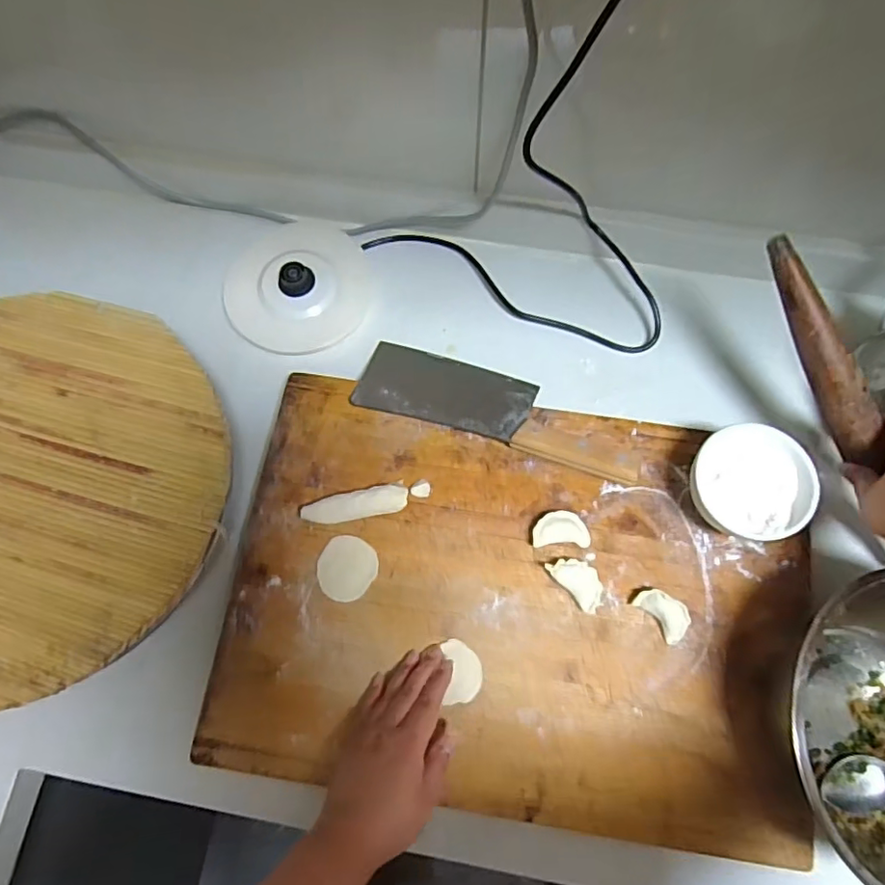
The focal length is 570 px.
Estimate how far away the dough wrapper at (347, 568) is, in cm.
50.5
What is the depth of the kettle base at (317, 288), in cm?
58.8
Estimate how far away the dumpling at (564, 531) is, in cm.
50.4
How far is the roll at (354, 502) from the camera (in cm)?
51.1
